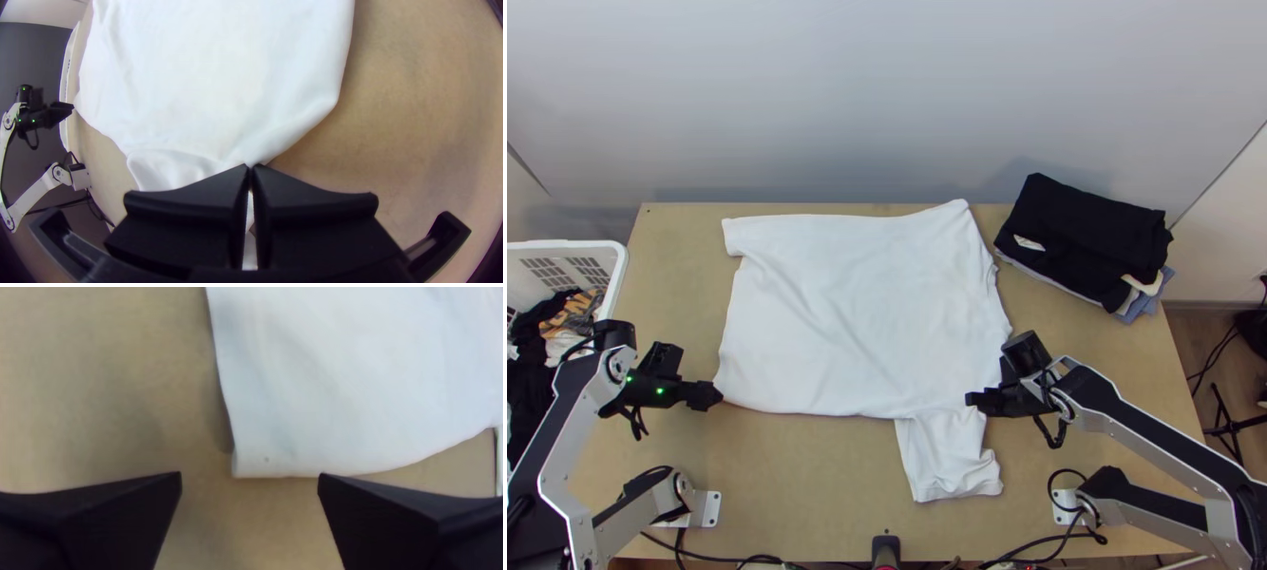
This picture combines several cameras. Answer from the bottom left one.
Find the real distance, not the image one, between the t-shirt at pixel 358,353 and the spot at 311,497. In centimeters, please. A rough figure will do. about 10 centimeters
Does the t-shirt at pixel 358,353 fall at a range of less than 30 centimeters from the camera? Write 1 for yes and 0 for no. 1
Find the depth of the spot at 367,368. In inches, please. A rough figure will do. about 7 inches
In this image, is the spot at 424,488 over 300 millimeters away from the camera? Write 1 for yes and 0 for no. 0
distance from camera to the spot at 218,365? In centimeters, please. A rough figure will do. about 14 centimeters
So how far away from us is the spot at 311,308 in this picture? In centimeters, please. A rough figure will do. about 15 centimeters
